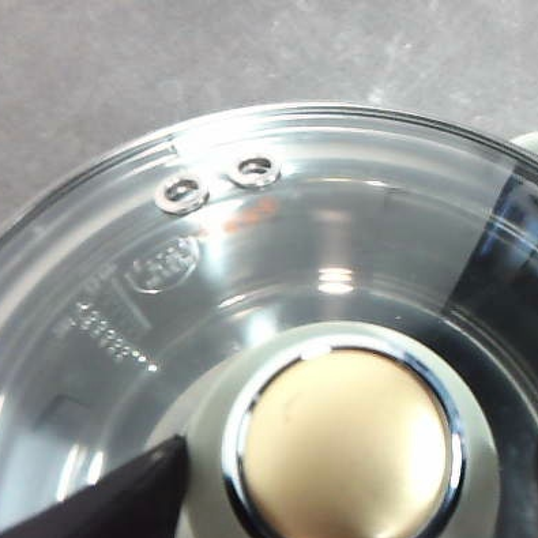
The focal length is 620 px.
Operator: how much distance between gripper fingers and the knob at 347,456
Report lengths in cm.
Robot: The fingertips are 1.9 cm from the knob at 347,456.
